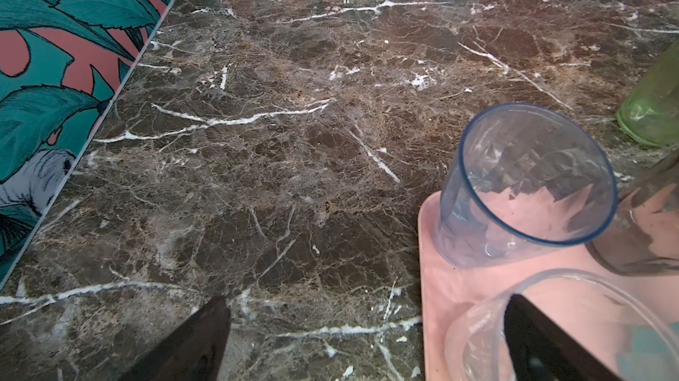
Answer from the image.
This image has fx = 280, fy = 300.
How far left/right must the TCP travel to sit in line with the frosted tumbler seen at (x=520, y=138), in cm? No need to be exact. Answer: 11 right
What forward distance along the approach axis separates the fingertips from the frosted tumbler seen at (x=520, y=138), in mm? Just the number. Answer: 107
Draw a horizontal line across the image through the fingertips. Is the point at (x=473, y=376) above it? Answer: no
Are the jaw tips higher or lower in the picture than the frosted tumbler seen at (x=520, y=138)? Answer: lower
